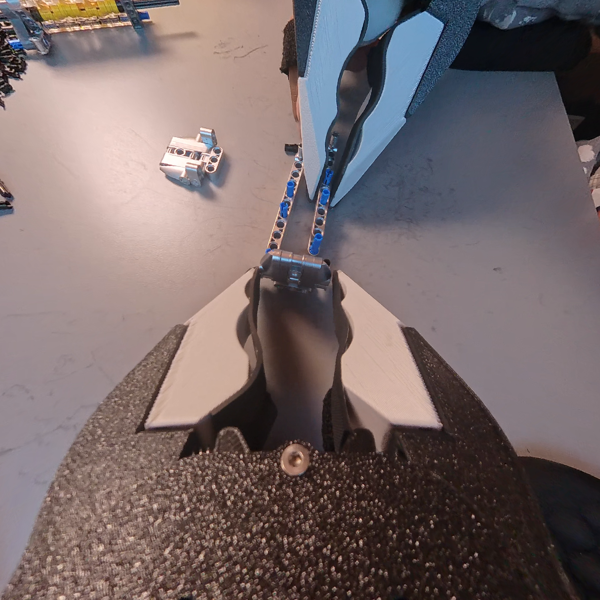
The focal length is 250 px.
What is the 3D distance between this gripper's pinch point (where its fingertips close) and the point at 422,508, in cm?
12.1

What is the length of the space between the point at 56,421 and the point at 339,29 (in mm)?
245

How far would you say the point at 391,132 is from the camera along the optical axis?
0.493 ft

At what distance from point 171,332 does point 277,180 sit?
0.458 feet

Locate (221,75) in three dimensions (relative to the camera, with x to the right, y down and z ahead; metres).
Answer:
(-0.066, -0.188, 0.211)

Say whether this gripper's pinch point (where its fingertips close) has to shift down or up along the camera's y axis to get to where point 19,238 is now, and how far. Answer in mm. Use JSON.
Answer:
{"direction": "up", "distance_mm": 24}

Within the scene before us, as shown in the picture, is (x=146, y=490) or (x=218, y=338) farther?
(x=218, y=338)

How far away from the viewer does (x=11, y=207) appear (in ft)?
0.523

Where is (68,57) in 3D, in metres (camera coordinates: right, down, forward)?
(-0.186, -0.195, 0.202)

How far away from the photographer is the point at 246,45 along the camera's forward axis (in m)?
0.224

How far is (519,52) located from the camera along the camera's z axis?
23.1 centimetres

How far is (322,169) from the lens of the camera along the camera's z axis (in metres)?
0.159

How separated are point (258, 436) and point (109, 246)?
0.481ft

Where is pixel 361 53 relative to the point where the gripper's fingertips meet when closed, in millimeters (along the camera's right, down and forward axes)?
(44, -161, 27)

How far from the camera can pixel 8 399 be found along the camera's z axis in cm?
12.9

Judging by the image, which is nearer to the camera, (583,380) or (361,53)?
(583,380)

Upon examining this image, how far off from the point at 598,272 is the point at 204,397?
0.268 metres

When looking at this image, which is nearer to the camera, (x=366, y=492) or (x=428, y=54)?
(x=366, y=492)

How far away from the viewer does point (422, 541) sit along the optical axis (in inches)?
1.64

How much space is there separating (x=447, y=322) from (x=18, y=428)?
9.56 inches

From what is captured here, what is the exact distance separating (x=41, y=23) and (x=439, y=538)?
1.238ft

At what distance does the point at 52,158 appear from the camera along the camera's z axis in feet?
0.570

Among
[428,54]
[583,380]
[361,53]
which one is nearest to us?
[428,54]

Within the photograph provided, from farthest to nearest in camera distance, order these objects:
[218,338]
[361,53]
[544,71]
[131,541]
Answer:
[544,71], [361,53], [218,338], [131,541]

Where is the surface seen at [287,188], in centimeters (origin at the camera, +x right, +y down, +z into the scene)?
(-0.8, -7.2, 16.3)

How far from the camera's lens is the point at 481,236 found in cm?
18.3

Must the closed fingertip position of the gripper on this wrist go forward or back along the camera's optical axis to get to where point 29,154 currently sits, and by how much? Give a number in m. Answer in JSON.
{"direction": "forward", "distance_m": 0.021}
